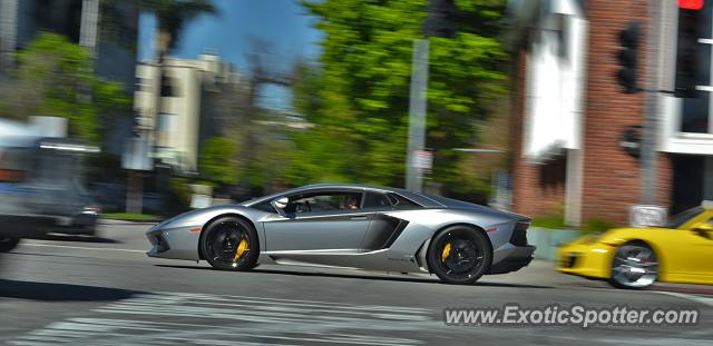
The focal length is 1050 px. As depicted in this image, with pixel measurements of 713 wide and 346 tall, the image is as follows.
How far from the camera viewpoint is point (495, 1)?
34875 millimetres

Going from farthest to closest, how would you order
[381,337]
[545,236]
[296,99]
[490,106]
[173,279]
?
[296,99] > [490,106] > [545,236] > [173,279] > [381,337]

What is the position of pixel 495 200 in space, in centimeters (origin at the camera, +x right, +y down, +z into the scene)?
(803, 161, 6056)

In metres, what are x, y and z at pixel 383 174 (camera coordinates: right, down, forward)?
(0.96, 0.04, 36.62)

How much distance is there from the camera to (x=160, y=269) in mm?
12812

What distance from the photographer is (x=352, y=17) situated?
34406 mm

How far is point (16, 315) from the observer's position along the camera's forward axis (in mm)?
7918

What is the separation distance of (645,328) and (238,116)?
58380 millimetres

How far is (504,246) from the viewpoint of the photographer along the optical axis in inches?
499

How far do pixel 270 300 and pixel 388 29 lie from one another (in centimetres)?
2507

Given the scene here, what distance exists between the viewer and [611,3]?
21.5 m

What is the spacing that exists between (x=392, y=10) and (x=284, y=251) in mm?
22192

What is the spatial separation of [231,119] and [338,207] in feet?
180

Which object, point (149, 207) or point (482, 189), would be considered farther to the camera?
point (482, 189)

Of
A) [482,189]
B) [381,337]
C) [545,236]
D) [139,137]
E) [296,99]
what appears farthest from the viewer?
[482,189]

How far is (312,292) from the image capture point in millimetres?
10719

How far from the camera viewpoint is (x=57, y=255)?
1498cm

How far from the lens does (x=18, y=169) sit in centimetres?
814

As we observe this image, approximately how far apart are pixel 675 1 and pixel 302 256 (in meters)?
11.8

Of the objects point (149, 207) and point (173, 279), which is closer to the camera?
point (173, 279)

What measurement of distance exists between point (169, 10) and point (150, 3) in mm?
857

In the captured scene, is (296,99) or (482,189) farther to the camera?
(482,189)

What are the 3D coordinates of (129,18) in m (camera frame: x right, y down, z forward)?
(-9.86, -6.74, 45.50)
